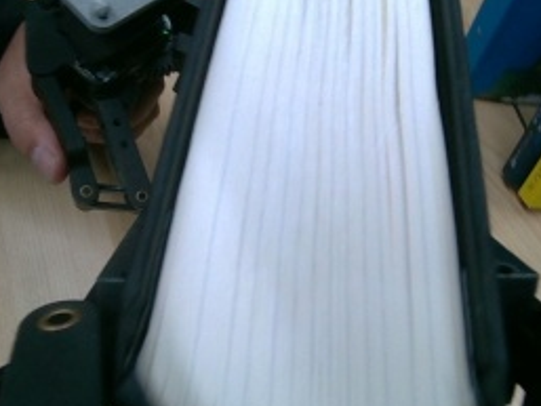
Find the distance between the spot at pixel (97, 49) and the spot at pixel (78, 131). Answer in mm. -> 35 mm.
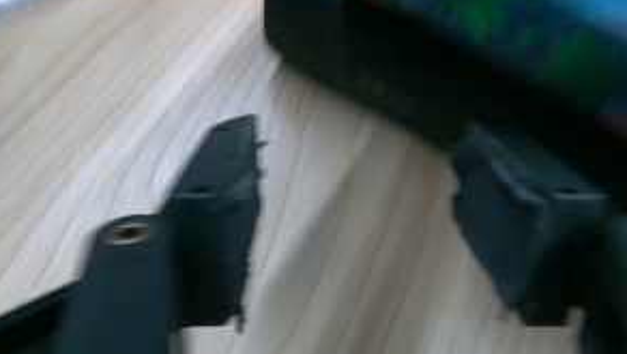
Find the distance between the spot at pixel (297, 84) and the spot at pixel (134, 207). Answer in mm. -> 62 mm.
